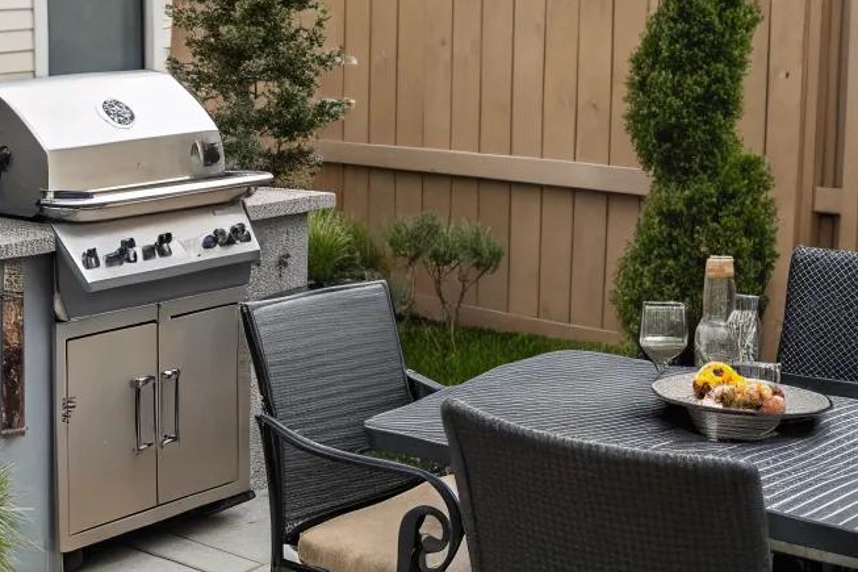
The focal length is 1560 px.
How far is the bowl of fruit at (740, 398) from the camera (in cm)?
286.9
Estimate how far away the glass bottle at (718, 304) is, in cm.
308.0
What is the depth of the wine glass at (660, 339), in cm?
303.9
